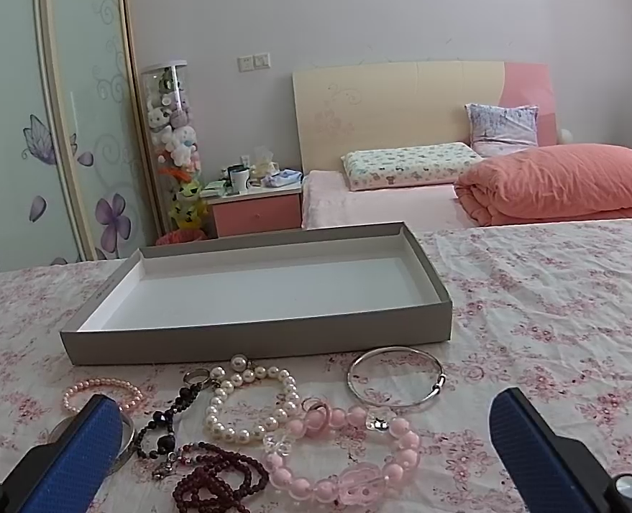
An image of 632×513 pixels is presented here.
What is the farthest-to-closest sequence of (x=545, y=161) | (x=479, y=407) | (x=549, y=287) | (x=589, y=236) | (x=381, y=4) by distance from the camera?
(x=381, y=4) → (x=545, y=161) → (x=589, y=236) → (x=549, y=287) → (x=479, y=407)

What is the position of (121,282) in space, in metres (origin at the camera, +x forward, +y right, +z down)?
(0.464, -0.218, 0.028)

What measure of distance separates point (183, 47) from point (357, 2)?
984mm

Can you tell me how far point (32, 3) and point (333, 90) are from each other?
60.87 inches

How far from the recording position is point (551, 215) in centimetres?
119.8

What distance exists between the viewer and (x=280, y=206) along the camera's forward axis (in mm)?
2156

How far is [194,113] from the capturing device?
2.330 metres

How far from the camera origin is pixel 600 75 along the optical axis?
221.8 cm

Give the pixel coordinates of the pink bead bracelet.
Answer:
[344,460]

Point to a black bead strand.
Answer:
(165, 435)

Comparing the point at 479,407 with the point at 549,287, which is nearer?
the point at 479,407

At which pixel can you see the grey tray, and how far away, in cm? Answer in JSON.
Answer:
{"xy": [258, 334], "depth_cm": 32.7}

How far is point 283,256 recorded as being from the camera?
51.8 cm

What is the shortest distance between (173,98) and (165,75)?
0.152m

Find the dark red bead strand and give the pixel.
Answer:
(218, 492)

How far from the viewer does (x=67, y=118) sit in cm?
154.6

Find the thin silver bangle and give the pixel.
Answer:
(396, 379)

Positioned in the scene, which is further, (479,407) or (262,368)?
(262,368)

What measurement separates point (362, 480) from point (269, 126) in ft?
7.619

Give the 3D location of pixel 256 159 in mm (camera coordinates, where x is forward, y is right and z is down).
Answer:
(2350, -321, -523)

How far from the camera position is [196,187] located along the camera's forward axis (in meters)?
2.287

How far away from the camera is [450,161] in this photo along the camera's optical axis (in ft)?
6.410

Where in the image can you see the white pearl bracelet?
[254, 402]
